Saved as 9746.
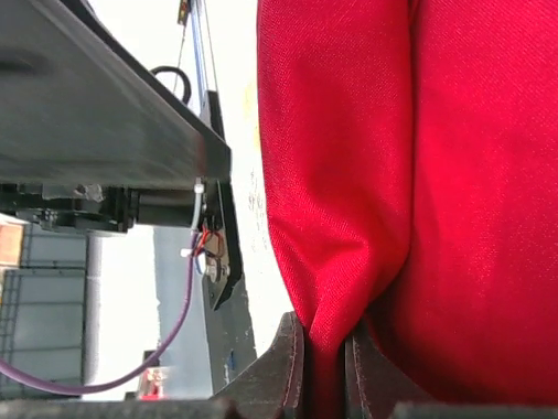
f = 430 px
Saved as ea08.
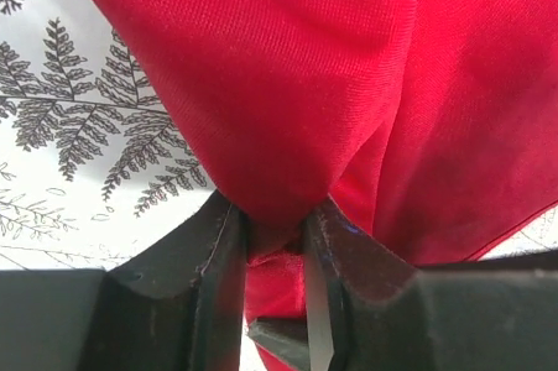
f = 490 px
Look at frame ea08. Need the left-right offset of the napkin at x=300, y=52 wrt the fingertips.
0.6 centimeters right
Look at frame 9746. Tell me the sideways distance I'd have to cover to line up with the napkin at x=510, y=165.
4.2 centimeters right
